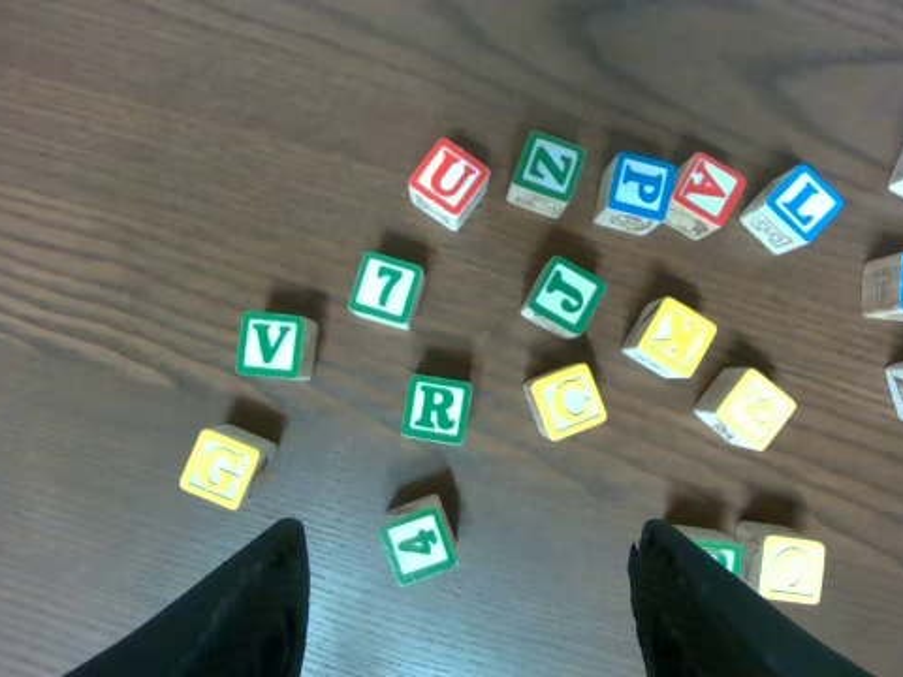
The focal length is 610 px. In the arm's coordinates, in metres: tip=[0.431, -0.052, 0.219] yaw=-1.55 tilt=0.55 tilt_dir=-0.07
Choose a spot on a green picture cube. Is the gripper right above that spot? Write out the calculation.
Green picture cube: at (433, 414)
Spot straight below the gripper: (439, 445)
Gap right in the picture ≈ -0.003 m
Gap up in the picture ≈ 0.016 m
Picture right, in the arm's axes = (cos(yaw), sin(yaw)) = (cos(-1.55), sin(-1.55)) = (0.021, -1.000)
Picture up, in the arm's axes = (-sin(yaw), cos(yaw)) = (1.000, 0.021)
Move = gap right * picture right + gap up * picture up = -0.003 * (0.021, -1.000) + 0.016 * (1.000, 0.021) = (0.016, 0.003) m
Target = tip + move = (0.431, -0.052) + (0.016, 0.003) = (0.447, -0.049) m
Length of the move = sqrt(0.016^2 + 0.003^2) = 0.016 m
Lined up (within 0.02 m)? 0.016 < 0.02, so yes
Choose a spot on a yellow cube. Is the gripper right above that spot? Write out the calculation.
Yellow cube: at (563, 392)
Spot straight below the gripper: (439, 445)
Gap right in the picture ≈ 0.059 m
Gap up in the picture ≈ 0.028 m
Picture right, in the arm's axes = (cos(yaw), sin(yaw)) = (cos(-1.55), sin(-1.55)) = (0.021, -1.000)
Picture up, in the arm's axes = (-sin(yaw), cos(yaw)) = (1.000, 0.021)
Move = gap right * picture right + gap up * picture up = 0.059 * (0.021, -1.000) + 0.028 * (1.000, 0.021) = (0.029, -0.058) m
Target = tip + move = (0.431, -0.052) + (0.029, -0.058) = (0.460, -0.110) m
Length of the move = sqrt(0.029^2 + (-0.058)^2) = 0.065 m
Lined up (within 0.02 m)? 0.065 >= 0.02, so no
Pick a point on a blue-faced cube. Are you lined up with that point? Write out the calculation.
Blue-faced cube: at (789, 215)
Spot straight below the gripper: (439, 445)
Gap right in the picture ≈ 0.171 m
Gap up in the picture ≈ 0.114 m
Picture right, in the arm's axes = (cos(yaw), sin(yaw)) = (cos(-1.55), sin(-1.55)) = (0.021, -1.000)
Picture up, in the arm's axes = (-sin(yaw), cos(yaw)) = (1.000, 0.021)
Move = gap right * picture right + gap up * picture up = 0.171 * (0.021, -1.000) + 0.114 * (1.000, 0.021) = (0.118, -0.169) m
Target = tip + move = (0.431, -0.052) + (0.118, -0.169) = (0.549, -0.221) m
Length of the move = sqrt(0.118^2 + (-0.169)^2) = 0.206 m
Lined up (within 0.02 m)? 0.206 >= 0.02, so no
